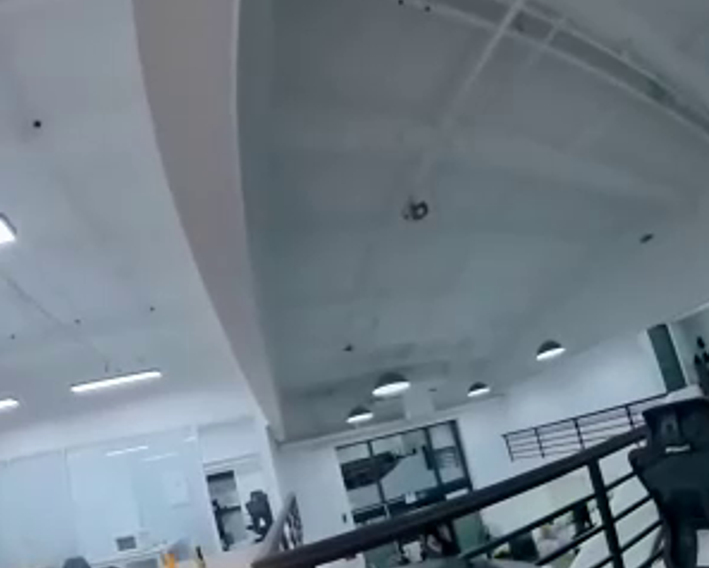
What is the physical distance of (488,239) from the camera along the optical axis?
4.345 m

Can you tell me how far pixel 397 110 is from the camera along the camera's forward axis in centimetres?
272.6

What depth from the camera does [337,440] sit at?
697.9 cm

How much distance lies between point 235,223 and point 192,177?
0.290m

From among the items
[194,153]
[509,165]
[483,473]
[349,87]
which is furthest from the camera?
[483,473]

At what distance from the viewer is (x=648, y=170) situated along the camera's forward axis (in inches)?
133.51

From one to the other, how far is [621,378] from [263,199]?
614.5 cm

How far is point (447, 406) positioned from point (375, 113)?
20.832ft

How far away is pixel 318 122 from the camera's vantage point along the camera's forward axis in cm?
274.6

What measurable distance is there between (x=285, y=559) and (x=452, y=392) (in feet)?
23.272

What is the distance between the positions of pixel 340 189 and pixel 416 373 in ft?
17.710

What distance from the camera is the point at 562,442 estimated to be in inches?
223.58

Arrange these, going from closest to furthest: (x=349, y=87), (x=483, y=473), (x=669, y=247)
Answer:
(x=349, y=87) → (x=669, y=247) → (x=483, y=473)

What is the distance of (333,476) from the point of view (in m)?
6.651

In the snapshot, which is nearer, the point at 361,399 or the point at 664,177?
the point at 664,177

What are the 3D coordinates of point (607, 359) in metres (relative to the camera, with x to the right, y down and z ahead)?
(4.582, 1.207, 5.418)

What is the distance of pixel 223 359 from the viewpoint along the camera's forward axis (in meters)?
5.794

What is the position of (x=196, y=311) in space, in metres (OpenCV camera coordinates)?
(-2.100, 0.298, 4.963)

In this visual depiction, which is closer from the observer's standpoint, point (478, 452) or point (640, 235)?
point (640, 235)

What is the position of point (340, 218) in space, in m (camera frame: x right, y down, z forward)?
(-0.146, -0.640, 3.711)

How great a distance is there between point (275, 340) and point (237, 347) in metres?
3.298

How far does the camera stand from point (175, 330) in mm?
5243

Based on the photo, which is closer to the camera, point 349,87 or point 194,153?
point 194,153
